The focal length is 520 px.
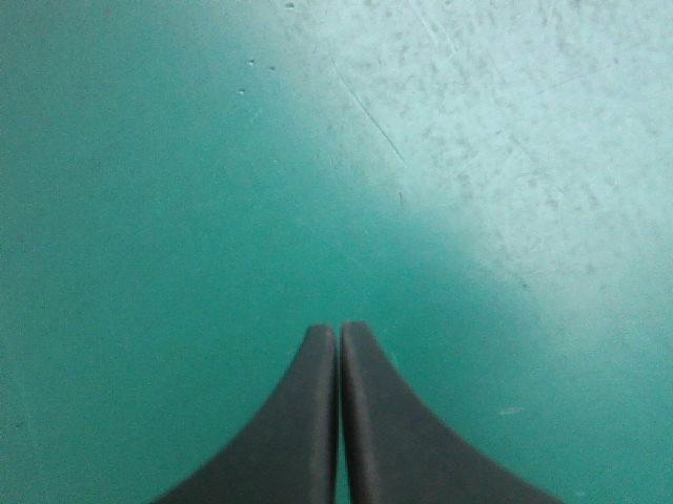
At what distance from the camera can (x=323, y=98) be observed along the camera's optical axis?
231 mm

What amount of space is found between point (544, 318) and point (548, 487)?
6.8cm

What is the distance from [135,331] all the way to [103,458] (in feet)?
0.213

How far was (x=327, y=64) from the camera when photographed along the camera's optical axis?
0.230 metres

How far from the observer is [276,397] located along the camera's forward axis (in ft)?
0.280

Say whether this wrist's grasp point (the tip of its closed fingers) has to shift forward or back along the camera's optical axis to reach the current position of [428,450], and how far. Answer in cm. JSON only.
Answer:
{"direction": "back", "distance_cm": 5.1}

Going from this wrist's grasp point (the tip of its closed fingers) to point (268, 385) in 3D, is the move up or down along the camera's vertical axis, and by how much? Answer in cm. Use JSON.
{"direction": "down", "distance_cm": 4.1}

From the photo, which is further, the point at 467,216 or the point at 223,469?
the point at 467,216

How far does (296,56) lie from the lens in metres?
0.233

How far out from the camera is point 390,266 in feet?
0.738

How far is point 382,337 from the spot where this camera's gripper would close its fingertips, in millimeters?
109

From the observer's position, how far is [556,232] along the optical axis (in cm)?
21.1

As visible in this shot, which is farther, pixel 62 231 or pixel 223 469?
pixel 62 231

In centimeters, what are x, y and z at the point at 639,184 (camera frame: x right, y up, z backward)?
(11.9, 1.6, -20.4)

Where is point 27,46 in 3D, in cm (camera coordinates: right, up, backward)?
(-15.2, 9.0, -26.2)

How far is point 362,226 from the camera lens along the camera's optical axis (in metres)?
0.227

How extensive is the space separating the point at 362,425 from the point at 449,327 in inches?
5.91

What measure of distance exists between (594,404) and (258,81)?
0.644ft

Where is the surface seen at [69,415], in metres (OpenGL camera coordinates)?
(-0.129, -0.094, -0.259)

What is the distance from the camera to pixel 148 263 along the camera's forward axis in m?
0.249

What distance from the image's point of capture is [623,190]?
0.674ft

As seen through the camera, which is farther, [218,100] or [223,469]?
[218,100]

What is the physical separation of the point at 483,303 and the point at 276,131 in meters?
0.117

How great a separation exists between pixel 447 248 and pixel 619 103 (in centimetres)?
8.7

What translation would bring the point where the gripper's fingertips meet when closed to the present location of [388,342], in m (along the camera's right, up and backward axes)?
(0.023, -0.019, -0.106)
